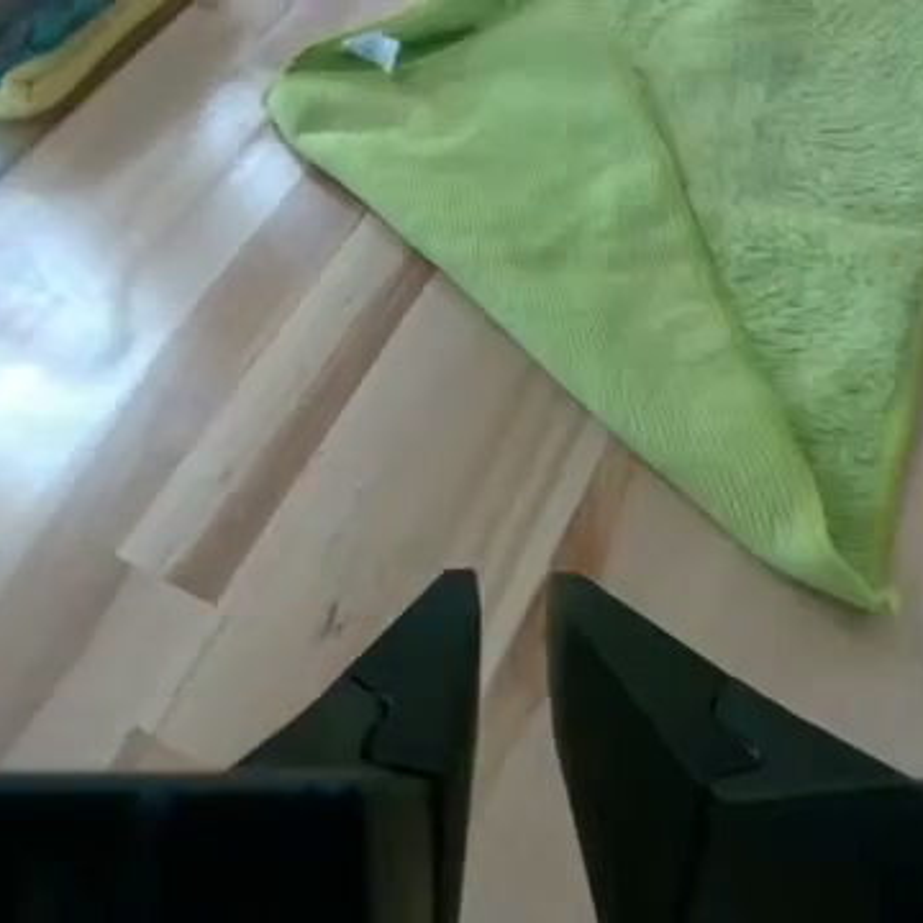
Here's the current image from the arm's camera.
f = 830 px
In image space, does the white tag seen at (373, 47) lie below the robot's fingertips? No.
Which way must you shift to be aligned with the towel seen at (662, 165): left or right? Right.
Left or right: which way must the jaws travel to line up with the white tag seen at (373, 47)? Left.
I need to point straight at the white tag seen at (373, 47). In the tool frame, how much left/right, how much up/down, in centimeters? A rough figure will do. Left 5 cm, up 11 cm.
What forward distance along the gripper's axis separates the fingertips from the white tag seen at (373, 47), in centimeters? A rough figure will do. ~34 cm.
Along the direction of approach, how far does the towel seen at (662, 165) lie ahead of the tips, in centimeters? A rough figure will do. ~25 cm.
